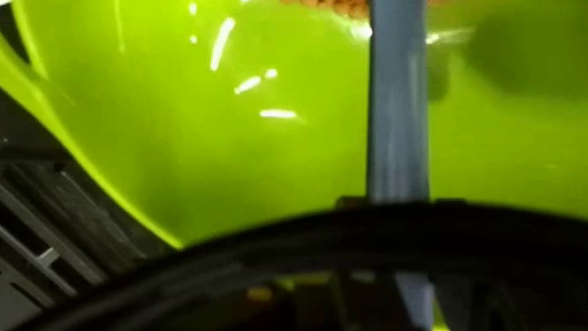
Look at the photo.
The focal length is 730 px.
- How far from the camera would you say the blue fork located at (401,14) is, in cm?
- approx. 16 cm
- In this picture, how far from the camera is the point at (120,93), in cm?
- approx. 22 cm
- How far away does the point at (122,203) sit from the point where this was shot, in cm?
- approx. 22 cm
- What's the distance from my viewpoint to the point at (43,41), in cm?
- approx. 19 cm
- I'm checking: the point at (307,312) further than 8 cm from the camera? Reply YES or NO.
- YES
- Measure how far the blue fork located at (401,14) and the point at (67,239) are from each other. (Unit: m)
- approx. 0.41 m
